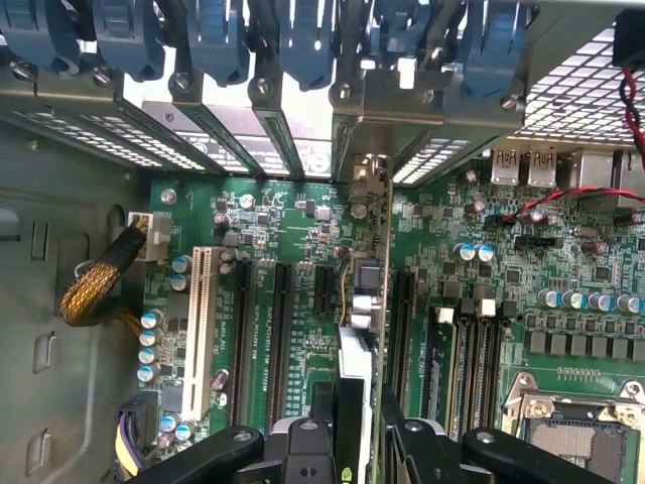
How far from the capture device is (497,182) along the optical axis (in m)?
0.192

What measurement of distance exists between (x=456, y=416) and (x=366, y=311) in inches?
3.86

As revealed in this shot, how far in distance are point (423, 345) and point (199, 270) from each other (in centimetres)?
12.1

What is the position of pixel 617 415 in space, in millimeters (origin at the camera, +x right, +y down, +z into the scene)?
(153, 87, 202)

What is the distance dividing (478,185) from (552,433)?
134 millimetres

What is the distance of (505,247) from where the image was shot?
0.676ft

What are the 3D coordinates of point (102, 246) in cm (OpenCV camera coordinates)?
(-10.2, 0.0, 18.3)

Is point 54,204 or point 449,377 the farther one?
point 449,377

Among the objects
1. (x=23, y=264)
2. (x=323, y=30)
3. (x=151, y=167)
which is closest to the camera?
(x=323, y=30)

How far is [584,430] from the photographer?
0.666 ft

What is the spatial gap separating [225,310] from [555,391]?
0.178m

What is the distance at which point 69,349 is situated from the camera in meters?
0.164

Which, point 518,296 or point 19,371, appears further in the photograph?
point 518,296

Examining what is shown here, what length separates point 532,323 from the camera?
205 millimetres

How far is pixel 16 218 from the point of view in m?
0.132

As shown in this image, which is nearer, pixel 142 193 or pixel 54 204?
pixel 54 204

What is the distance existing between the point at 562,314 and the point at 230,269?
0.571ft

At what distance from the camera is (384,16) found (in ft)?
0.289

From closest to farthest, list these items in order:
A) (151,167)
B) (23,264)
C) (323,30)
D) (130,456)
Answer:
(323,30), (23,264), (130,456), (151,167)

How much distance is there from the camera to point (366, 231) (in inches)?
8.18

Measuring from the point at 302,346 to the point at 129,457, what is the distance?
0.092 m

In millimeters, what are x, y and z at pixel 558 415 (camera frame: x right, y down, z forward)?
(123, 88, 203)

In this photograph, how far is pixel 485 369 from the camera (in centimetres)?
20.4
